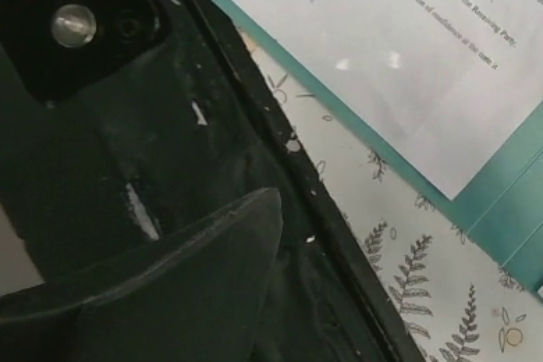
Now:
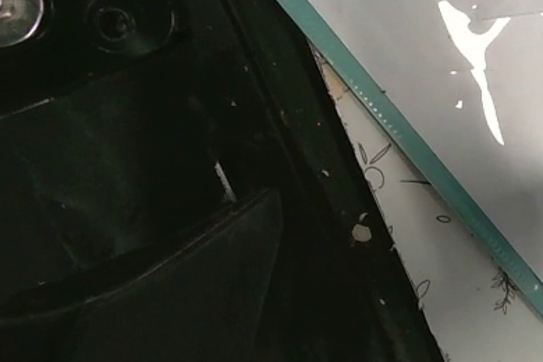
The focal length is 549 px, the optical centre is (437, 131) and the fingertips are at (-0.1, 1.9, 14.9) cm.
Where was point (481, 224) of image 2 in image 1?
[353, 120]
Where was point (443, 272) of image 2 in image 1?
[332, 154]
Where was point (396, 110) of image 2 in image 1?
[285, 51]
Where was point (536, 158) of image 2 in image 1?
[380, 67]
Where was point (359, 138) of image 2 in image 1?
[267, 72]
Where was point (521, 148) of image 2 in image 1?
[369, 62]
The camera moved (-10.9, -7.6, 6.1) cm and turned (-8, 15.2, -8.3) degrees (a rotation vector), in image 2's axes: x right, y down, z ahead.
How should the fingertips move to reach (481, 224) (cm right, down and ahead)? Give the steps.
Match in image 1: (353, 120)
Lens distortion: small
Without the rotation = (353, 120) rotated by (8, -15.2, 8.3) degrees = (200, 14)
Disparity in x = 200 - 481 = -281 px
Pixels from centre = 200 - 437 = -237 px
Depth = (focal length * move right - pixels from centre * move ahead) / disparity = (549 * (-10.9) - (-237) * 6.1) / (-281) = (-5984.1 - (-1445.7)) / (-281) = -4538.4 / (-281) = 16.2 cm
Right of the camera = (x - centre x) * depth / focal length = (481 - 437) * 16.2 / 549 = 1.3 cm
Down from the camera = (y - centre y) * depth / focal length = (224 - 131) * 16.2 / 549 = 2.7 cm
From the fingertips = (right, down, depth) - fingertips = (1.3, 2.7, 16.2) - (-0.1, 1.9, 14.9) = (1.4, 0.8, 1.3) cm
Between the fingers? maybe
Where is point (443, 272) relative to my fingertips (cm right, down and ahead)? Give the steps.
Match in image 1: (332, 154)
Lens distortion: small
Without the rotation = (332, 154) rotated by (8, -15.2, 8.3) degrees = (171, 47)
Disparity in x = 171 - 443 = -272 px
Pixels from centre = 171 - 437 = -266 px
Depth = (focal length * move right - pixels from centre * move ahead) / disparity = (549 * (-10.9) - (-266) * 6.1) / (-272) = (-5984.1 - (-1622.6)) / (-272) = -4361.5 / (-272) = 16.0 cm
Right of the camera = (x - centre x) * depth / focal length = (443 - 437) * 16.0 / 549 = 0.2 cm
Down from the camera = (y - centre y) * depth / focal length = (272 - 131) * 16.0 / 549 = 4.1 cm
From the fingertips = (right, down, depth) - fingertips = (0.2, 4.1, 16.0) - (-0.1, 1.9, 14.9) = (0.3, 2.2, 1.1) cm
Between the fingers? no
